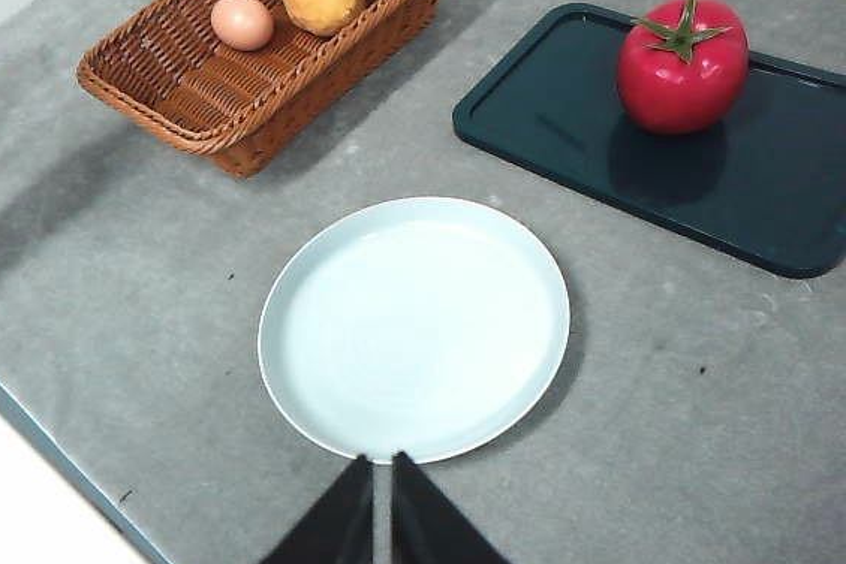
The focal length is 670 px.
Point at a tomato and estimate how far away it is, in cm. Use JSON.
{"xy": [682, 62], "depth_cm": 39.7}
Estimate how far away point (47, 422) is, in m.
0.435
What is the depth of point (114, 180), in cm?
55.5
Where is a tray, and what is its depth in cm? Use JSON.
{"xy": [771, 181], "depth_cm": 41.2}
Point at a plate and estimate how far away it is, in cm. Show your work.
Location: (412, 326)
Opposite edges: (258, 330), (568, 330)
Size in pixels = 568 - 258 = 310 px
Real size ≈ 18.4 cm
Distance from the camera = focal length * real size / size in pixels = 670 * 18.4 / 310 = 39.8 cm
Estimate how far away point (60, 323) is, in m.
0.480
